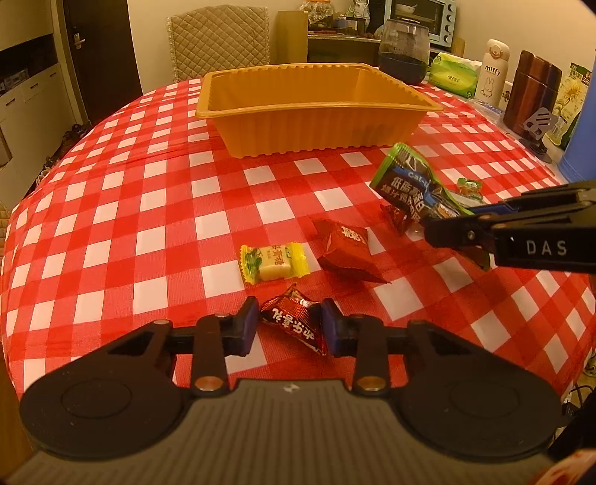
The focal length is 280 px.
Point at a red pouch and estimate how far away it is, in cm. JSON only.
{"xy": [344, 247], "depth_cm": 17.1}
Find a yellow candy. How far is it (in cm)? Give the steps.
Position in the image: (273, 261)
Edge pixels: (239, 266), (305, 256)
Apparent span = √((305 - 239)² + (266 - 256)²) = 67 px
Real span ≈ 4.6 cm
Depth = focal length × real span / apparent span = 280 × 4.6 / 67 = 19.2 cm
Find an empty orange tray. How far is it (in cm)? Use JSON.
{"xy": [317, 108], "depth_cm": 25.0}
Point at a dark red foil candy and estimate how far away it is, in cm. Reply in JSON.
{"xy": [294, 322], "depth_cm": 14.1}
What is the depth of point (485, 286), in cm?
18.1
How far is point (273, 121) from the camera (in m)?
0.26
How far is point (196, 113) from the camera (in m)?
0.23
